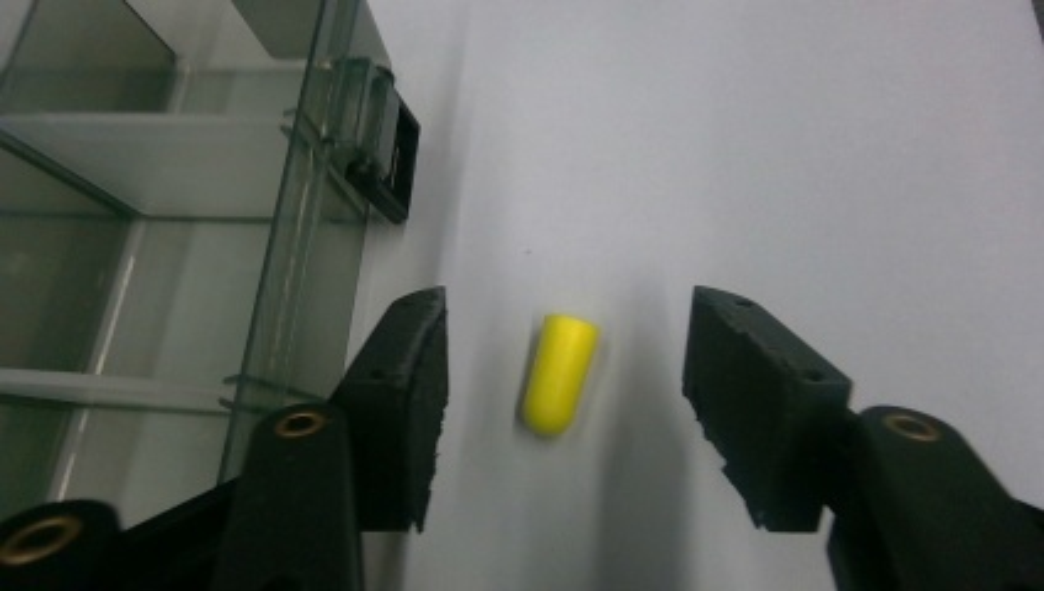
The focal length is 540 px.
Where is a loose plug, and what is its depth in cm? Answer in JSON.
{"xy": [557, 373], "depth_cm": 11.2}
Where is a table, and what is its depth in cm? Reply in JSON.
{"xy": [799, 148], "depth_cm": 13.5}
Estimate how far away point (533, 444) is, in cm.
11.9
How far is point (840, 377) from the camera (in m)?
0.065
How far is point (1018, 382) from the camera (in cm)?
11.5
